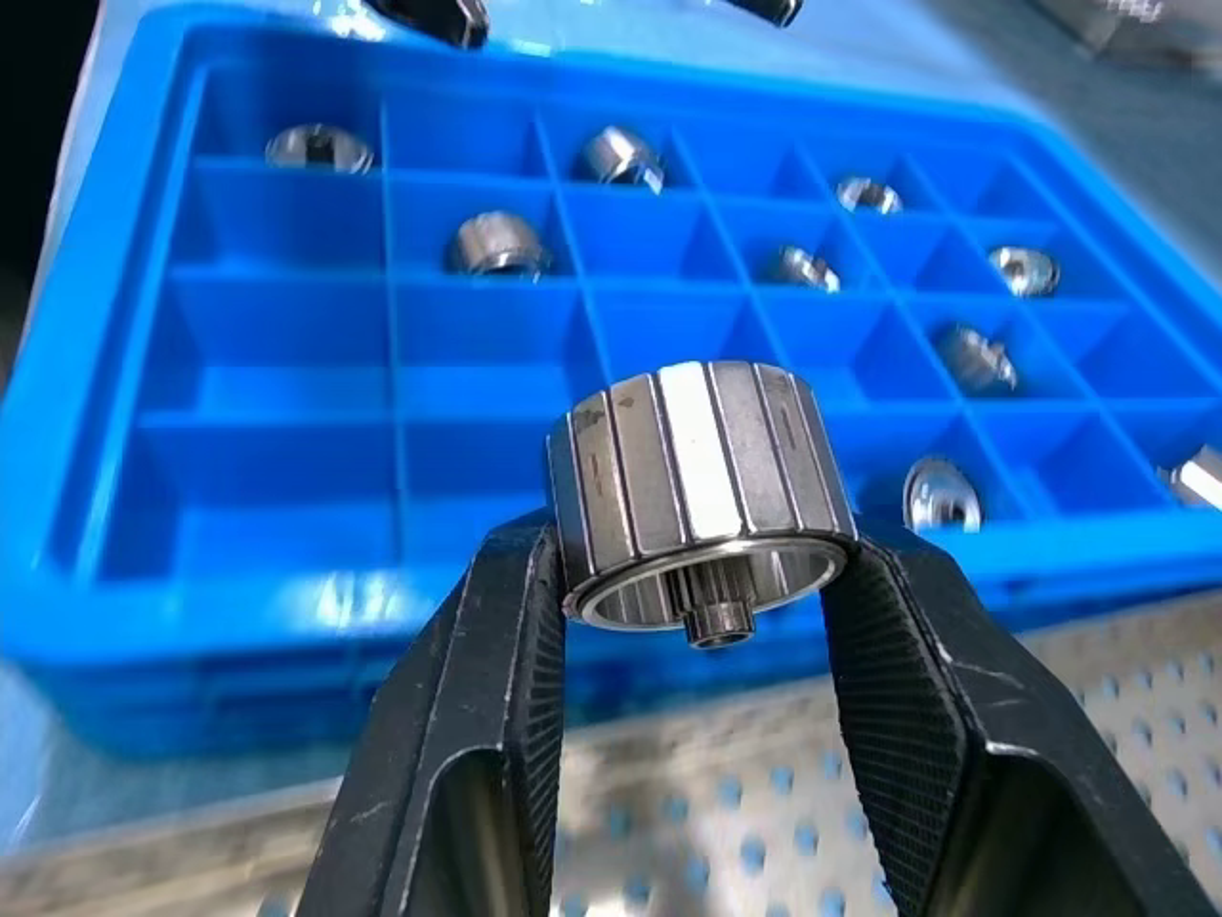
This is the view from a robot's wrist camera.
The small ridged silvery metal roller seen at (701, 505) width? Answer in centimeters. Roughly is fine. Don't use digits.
three centimetres

